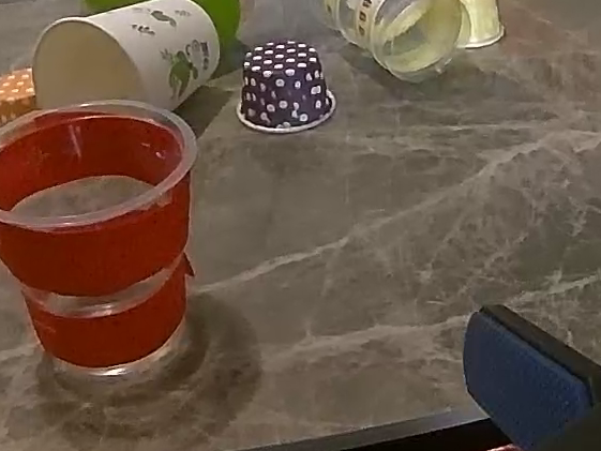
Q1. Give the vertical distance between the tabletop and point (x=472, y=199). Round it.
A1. About 0 cm

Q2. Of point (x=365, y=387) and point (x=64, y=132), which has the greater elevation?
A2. Point (x=64, y=132)

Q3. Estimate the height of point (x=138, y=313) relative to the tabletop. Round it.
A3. About 3 cm

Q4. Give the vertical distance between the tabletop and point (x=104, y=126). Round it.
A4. About 7 cm

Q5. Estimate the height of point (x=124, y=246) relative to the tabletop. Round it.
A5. About 6 cm

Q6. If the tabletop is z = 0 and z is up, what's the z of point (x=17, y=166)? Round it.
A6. About 7 cm

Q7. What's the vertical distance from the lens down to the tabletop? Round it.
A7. About 20 cm

